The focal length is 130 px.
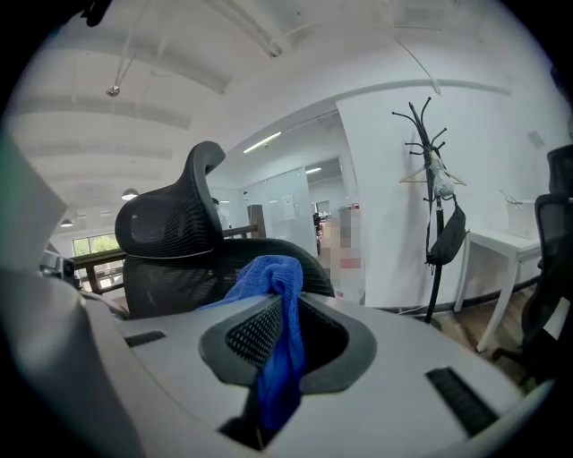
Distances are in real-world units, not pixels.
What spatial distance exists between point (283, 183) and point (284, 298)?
3.76m

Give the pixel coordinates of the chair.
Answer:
[170,241]

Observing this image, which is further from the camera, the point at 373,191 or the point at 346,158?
the point at 346,158

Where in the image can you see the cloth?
[291, 315]

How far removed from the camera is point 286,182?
3.58 meters

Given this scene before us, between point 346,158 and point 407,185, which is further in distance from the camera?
point 346,158

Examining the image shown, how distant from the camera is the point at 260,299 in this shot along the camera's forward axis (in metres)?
0.09

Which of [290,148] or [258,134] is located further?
[290,148]

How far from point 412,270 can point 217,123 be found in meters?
3.37

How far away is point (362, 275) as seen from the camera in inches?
48.44

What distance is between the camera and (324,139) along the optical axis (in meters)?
2.87

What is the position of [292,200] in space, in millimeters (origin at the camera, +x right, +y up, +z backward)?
(52, 724, -3560)

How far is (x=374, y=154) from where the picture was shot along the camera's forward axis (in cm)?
95.5

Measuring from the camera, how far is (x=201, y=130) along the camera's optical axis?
7.082 feet

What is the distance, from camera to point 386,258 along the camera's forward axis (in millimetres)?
1023

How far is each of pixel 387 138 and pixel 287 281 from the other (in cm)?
137.8

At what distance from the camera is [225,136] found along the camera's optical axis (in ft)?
5.86

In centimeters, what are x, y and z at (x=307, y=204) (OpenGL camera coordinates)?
(43.1, 59.4, -335.8)

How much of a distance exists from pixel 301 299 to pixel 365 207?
3.876ft
